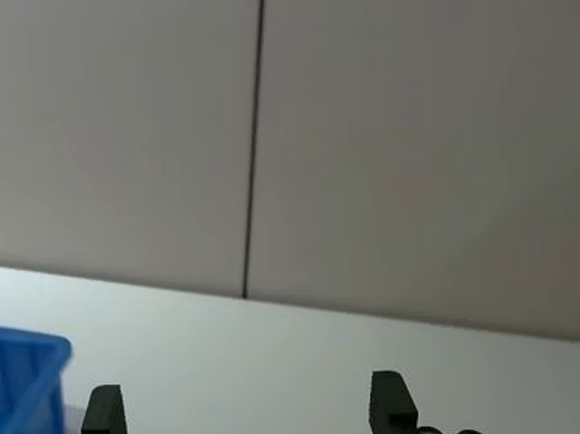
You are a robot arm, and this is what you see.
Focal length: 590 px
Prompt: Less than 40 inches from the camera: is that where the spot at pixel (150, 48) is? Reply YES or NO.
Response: YES.

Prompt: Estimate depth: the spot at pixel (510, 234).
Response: I'd say 21.3 inches.

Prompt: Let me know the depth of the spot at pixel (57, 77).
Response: That's 20.9 inches.

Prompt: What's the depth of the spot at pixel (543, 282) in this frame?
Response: Approximately 21.9 inches.

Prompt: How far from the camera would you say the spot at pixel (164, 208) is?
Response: Depth: 22.5 inches.

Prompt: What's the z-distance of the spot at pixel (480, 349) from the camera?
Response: Roughly 21.6 inches.

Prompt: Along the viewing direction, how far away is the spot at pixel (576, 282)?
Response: I'd say 21.7 inches.

